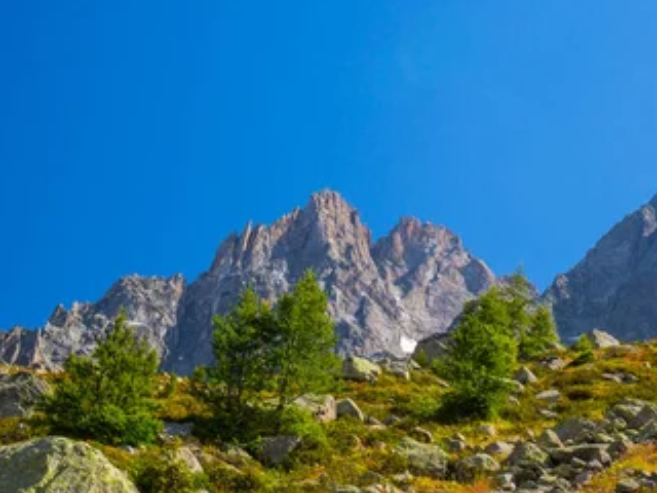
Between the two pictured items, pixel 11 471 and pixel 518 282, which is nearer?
pixel 11 471

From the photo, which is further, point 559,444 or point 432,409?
point 432,409

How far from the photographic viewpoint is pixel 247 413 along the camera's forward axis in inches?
1028

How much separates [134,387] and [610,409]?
20.5 metres

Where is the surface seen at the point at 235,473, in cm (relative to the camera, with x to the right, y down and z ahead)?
(-241, 583, 1812)

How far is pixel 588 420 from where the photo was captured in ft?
90.3

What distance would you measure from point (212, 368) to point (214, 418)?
76.5 inches

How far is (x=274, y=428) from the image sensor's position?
2470 cm

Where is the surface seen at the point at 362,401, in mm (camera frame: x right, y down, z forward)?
(1755, 8186, 37443)

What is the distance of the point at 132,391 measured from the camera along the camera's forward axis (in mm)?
23291

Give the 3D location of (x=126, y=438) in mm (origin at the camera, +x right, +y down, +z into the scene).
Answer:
(-6211, 5899, 21529)

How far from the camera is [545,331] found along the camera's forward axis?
6530cm

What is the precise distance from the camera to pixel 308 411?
26432 mm

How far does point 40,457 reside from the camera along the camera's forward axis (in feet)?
45.1

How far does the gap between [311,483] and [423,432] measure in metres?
9.29

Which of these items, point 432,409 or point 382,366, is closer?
point 432,409

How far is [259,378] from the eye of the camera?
26336 millimetres

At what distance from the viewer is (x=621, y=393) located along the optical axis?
36467 millimetres

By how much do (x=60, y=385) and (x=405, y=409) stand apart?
17.5 metres

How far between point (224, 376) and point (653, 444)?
47.8 feet

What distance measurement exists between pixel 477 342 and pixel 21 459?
2454cm

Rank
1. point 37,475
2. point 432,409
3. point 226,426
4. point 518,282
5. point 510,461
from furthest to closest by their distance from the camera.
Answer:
point 518,282
point 432,409
point 226,426
point 510,461
point 37,475

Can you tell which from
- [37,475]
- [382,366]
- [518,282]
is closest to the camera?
[37,475]
